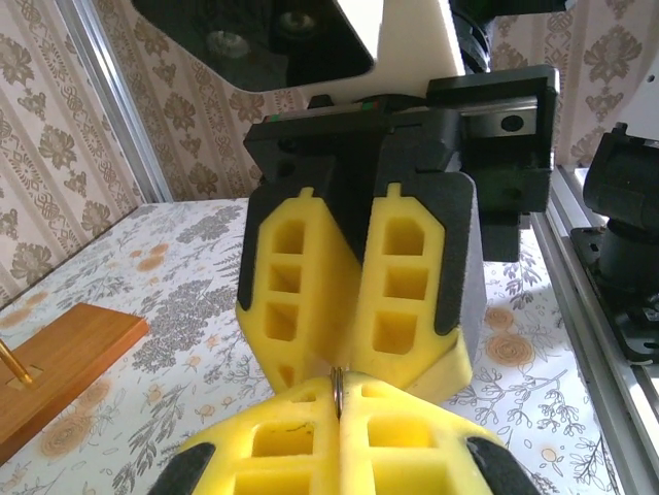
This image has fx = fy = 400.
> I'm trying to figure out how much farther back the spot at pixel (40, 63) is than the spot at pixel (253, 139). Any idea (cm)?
50.1 centimetres
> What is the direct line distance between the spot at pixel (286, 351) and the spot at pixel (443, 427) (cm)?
5.0 centimetres
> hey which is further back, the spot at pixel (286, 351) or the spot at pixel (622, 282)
the spot at pixel (622, 282)
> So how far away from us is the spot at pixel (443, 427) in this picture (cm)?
6.7 centimetres
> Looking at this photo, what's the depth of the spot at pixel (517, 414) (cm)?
29.9 centimetres
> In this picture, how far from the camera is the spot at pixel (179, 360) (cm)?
41.1 centimetres
